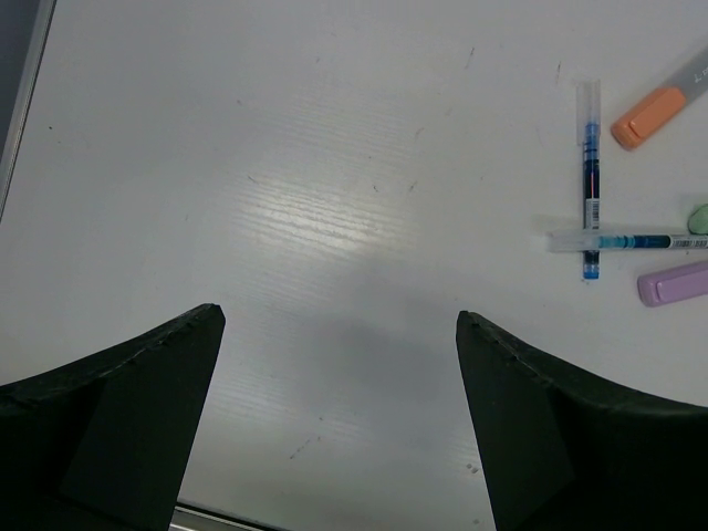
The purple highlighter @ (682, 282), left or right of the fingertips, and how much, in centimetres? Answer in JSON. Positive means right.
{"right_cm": 23.6}

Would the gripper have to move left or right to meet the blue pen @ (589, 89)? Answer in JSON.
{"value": "right"}

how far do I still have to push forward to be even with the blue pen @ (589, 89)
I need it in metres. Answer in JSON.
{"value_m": 0.216}

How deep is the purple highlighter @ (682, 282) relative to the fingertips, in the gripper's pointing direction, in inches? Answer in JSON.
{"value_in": 4.1}

